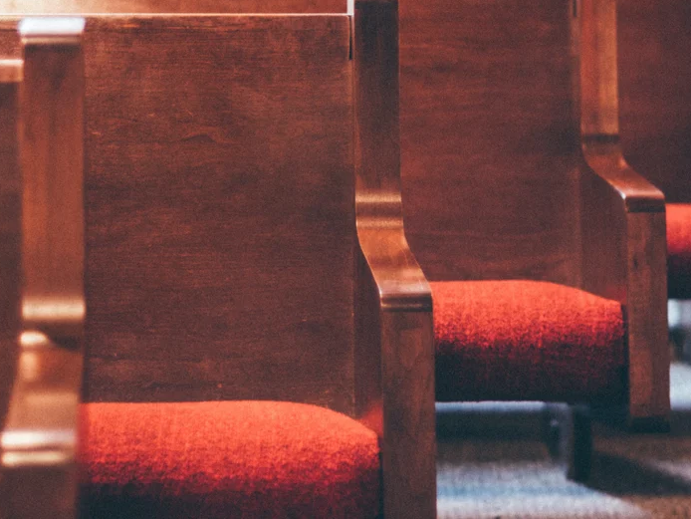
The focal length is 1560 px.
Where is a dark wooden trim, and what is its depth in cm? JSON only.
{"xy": [616, 197], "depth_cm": 221.3}
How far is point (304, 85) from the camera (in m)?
2.014
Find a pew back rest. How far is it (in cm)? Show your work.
Position in the image: (219, 209)
Endpoints: (214, 17), (228, 396)
Size in pixels = sqrt((228 - 214)^2 + (396 - 17)^2) = 379 px
Physical size ≈ 48.6 cm
Distance from the camera = focal length * physical size / size in pixels = 1560 * 48.6 / 379 = 200.0 cm
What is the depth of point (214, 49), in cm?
200.3
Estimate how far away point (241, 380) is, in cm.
199.0
